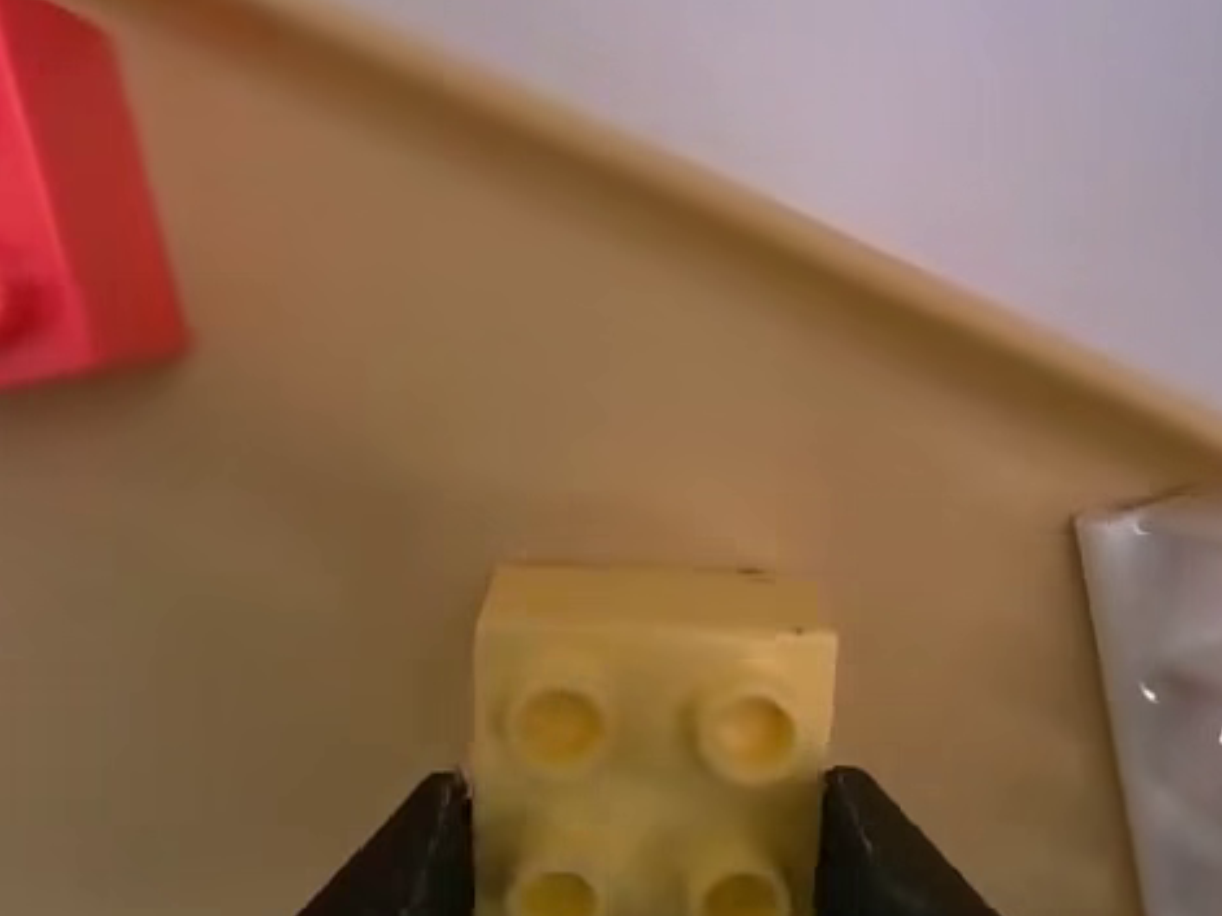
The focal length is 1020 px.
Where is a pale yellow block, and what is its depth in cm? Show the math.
Location: (652, 712)
Endpoints: (473, 770), (817, 786)
Size in pixels = √((817 - 473)² + (786 - 770)²) = 344 px
True size ≈ 3.1 cm
Depth = focal length × true size / size in pixels = 1020 × 3.1 / 344 = 9.2 cm
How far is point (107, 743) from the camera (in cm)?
11.2
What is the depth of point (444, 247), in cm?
10.2
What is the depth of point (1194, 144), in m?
0.103
